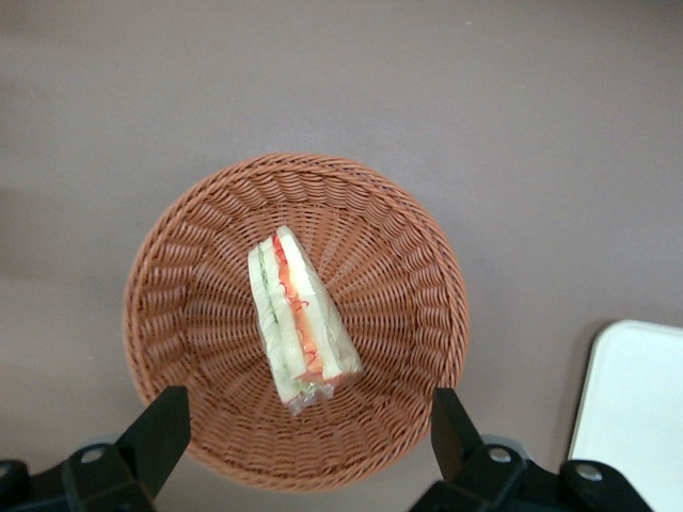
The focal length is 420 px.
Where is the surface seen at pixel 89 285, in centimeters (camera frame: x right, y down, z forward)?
(-24.4, 2.3, 39.4)

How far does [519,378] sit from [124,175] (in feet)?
1.421

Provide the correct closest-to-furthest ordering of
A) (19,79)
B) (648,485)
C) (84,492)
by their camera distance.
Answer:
1. (84,492)
2. (19,79)
3. (648,485)

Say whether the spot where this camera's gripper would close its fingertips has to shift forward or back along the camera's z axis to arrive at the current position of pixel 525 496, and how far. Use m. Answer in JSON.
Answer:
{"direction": "back", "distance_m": 0.067}

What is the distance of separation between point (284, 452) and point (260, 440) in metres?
0.025

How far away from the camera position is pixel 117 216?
15.36 inches

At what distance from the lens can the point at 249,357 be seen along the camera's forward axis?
1.275 ft

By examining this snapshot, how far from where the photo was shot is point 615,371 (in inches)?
16.39

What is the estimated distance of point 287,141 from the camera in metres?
0.391

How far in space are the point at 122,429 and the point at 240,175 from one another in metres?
0.280

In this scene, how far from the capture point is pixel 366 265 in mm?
385

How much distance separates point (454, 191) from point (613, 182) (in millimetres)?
159

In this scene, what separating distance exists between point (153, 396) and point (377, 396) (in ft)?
0.659

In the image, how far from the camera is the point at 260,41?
384mm

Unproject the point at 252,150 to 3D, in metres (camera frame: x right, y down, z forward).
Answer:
(-0.087, -0.105, 0.391)

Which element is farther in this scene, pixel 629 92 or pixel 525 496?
pixel 629 92

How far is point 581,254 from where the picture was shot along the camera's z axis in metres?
0.409

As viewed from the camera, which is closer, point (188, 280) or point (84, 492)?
point (84, 492)

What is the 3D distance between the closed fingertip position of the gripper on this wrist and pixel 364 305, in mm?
228

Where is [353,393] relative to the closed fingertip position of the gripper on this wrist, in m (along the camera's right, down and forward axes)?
(0.021, 0.073, 0.232)

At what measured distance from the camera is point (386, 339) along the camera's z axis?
394 millimetres

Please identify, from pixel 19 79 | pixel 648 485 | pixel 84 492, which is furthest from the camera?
pixel 648 485

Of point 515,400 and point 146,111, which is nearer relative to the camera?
point 146,111

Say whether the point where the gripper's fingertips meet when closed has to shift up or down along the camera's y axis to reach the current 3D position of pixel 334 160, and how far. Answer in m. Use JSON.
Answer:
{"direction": "up", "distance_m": 0.135}

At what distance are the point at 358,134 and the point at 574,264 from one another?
249mm

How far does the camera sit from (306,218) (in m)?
0.385

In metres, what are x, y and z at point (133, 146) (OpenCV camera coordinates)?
(-0.198, -0.108, 0.386)
